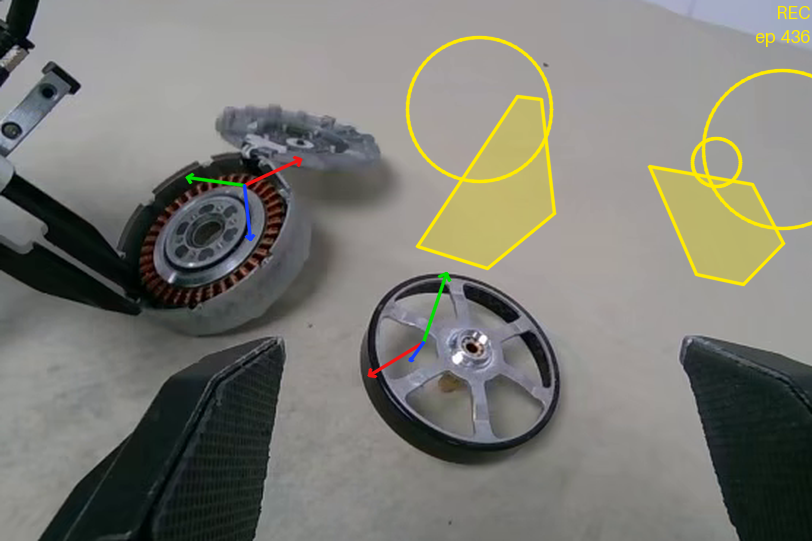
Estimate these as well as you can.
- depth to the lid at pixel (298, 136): 301 mm
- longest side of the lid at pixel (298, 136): 89 mm
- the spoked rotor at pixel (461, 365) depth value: 248 mm
